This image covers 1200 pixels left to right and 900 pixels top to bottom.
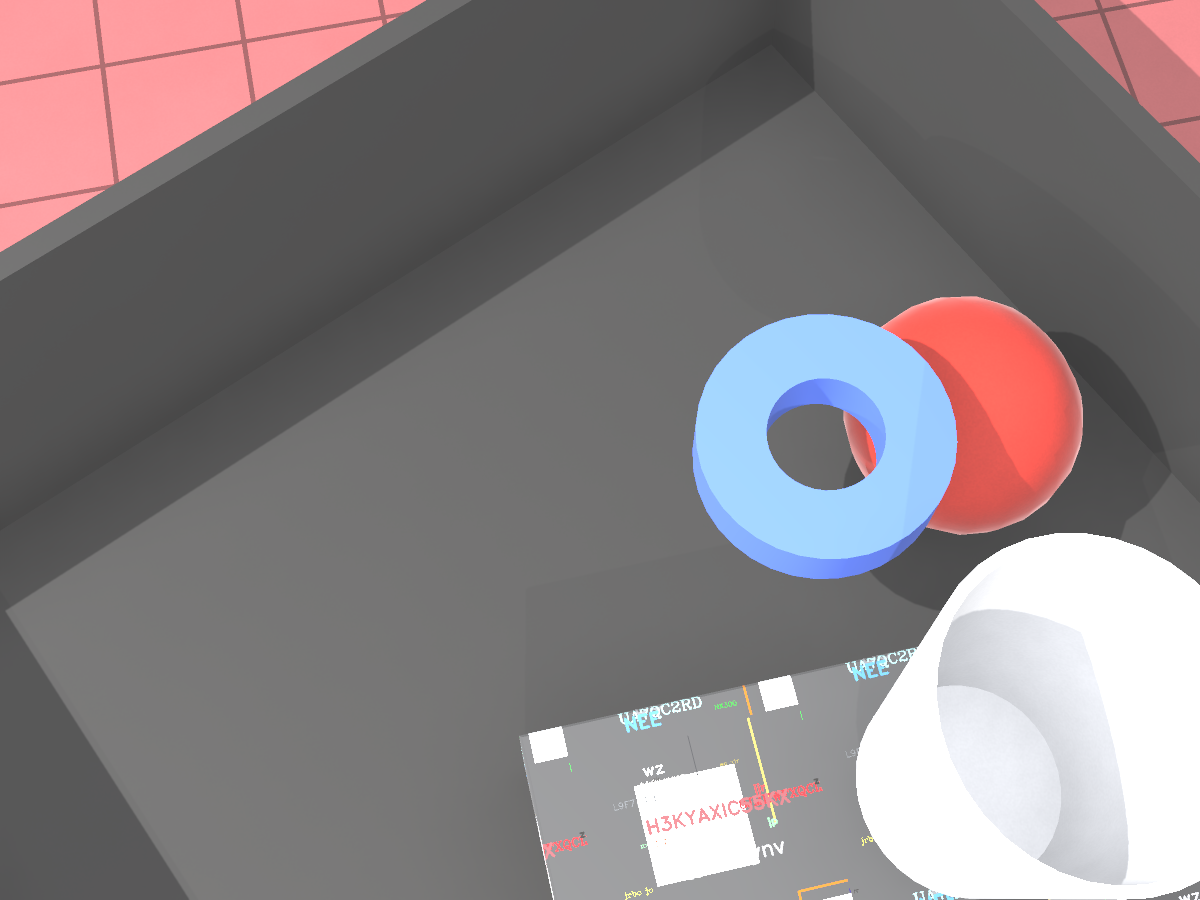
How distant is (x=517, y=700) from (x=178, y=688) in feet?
0.334

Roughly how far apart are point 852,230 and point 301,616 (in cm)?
22.0

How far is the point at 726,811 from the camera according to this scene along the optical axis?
0.504 metres

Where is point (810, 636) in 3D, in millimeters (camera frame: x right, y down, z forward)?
(64, 56, 562)

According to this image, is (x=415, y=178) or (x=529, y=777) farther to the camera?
(x=415, y=178)

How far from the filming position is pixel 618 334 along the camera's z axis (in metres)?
0.603

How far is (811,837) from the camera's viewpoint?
0.501 m

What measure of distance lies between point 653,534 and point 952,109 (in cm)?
15.9

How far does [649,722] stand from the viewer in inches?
20.22

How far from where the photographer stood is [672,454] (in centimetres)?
58.6

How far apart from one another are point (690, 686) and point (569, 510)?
0.067 meters

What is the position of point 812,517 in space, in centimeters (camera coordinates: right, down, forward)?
(5.6, 1.8, 49.0)

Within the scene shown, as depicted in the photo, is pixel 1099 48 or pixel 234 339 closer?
pixel 234 339

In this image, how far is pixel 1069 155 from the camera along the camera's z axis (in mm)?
528

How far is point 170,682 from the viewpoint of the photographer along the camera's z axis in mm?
557

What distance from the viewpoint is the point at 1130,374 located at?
22.41 inches

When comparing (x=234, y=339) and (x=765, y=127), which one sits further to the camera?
(x=765, y=127)
